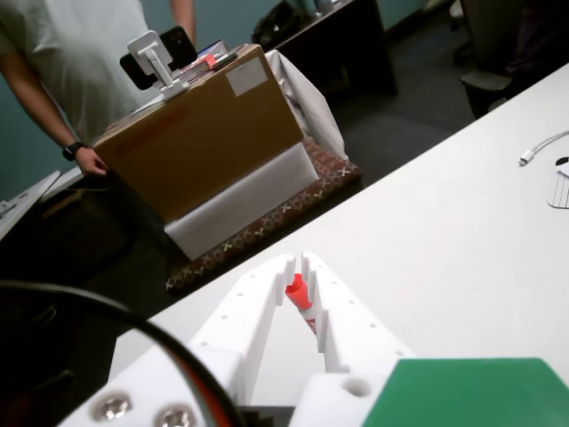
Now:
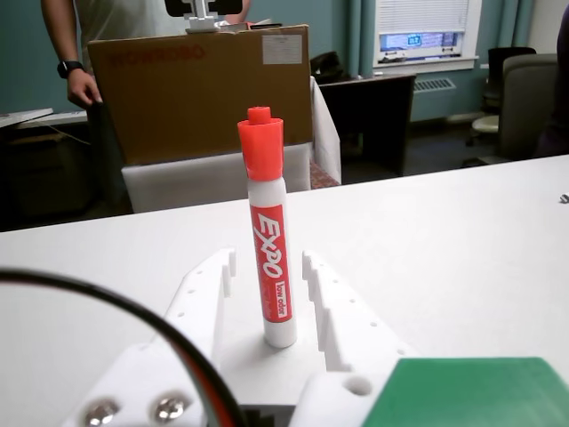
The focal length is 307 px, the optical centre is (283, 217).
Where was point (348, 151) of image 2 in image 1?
[336, 88]
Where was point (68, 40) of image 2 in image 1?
[59, 126]
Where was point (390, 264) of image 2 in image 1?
[398, 272]
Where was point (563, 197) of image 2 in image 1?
[521, 160]
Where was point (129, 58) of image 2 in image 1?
[131, 145]
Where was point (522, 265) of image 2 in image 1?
[488, 247]
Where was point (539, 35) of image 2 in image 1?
out of view
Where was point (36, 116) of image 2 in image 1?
[50, 184]
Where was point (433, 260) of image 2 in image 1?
[426, 259]
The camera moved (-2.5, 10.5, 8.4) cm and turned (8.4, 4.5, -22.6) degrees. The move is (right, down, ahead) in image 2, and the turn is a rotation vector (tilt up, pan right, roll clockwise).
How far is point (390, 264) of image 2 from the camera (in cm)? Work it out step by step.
Match in image 1: (398, 272)
Lens distortion: small
With the camera's turn undone = (398, 272) rotated by (-8.4, -4.5, 22.6) degrees = (337, 354)
Shift in y = 354 - 264 = 90 px
Pixels from centre = 354 - 217 = 137 px
Depth = (focal length · move down - pixels from centre · move ahead) / shift = (307 · 10.5 - 137 · 8.4) / 90 = (3223.5 - 1150.8) / 90 = 2072.7 / 90 = 23.0 cm
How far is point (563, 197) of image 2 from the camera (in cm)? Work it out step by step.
Match in image 1: (521, 160)
Lens distortion: small
With the camera's turn undone = (521, 160) rotated by (-8.4, -4.5, 22.6) degrees = (481, 292)
Shift in y = 292 - 197 = 95 px
Pixels from centre = 292 - 217 = 75 px
Depth = (focal length · move down - pixels from centre · move ahead) / shift = (307 · 10.5 - 75 · 8.4) / 95 = (3223.5 - 630) / 95 = 2593.5 / 95 = 27.3 cm
